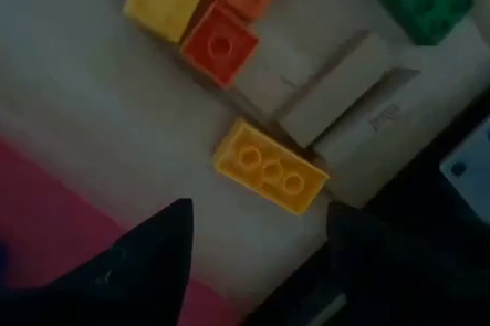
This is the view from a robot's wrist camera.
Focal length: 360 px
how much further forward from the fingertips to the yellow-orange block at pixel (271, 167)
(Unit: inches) 4.1 in.
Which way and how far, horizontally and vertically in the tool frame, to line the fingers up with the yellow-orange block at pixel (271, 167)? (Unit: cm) 1.4 cm right, 3.0 cm down.
